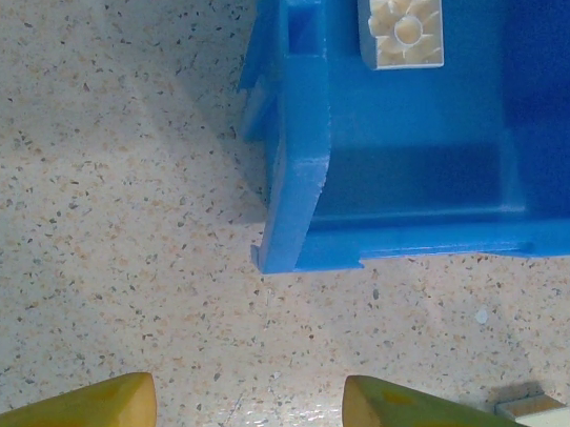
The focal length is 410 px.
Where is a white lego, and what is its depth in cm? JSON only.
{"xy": [401, 25], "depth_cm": 18.5}
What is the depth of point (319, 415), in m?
0.222
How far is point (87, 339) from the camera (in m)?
0.207
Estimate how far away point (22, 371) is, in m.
0.205
